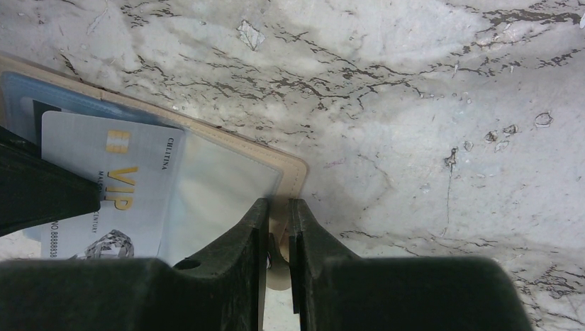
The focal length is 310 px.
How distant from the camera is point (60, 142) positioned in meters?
0.136

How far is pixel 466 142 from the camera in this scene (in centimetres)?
12.7

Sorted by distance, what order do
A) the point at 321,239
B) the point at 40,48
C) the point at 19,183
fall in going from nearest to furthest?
the point at 321,239
the point at 19,183
the point at 40,48

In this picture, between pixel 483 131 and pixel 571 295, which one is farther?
pixel 571 295

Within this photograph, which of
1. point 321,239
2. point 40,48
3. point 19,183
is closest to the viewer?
point 321,239

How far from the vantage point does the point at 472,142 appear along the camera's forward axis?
0.127 m

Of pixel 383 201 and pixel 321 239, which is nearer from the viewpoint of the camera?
pixel 321 239

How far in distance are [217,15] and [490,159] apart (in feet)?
0.421

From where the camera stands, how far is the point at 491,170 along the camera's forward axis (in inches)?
5.10

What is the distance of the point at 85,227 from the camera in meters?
0.157

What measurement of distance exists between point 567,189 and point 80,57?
0.734ft

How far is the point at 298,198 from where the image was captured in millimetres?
150

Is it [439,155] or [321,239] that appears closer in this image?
[321,239]

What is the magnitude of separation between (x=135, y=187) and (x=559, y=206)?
0.195 m

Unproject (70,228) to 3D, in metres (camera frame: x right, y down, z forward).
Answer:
(-0.112, 0.032, 0.155)

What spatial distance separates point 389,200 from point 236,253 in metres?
0.087

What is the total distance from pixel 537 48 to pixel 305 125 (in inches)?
3.59

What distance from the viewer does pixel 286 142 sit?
14.1cm

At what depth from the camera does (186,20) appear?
12.8 cm

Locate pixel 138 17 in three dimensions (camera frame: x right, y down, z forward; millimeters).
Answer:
(-66, -63, 131)

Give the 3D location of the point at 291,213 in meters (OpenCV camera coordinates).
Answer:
(-0.001, 0.020, 0.125)

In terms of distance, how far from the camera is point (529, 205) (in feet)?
0.434
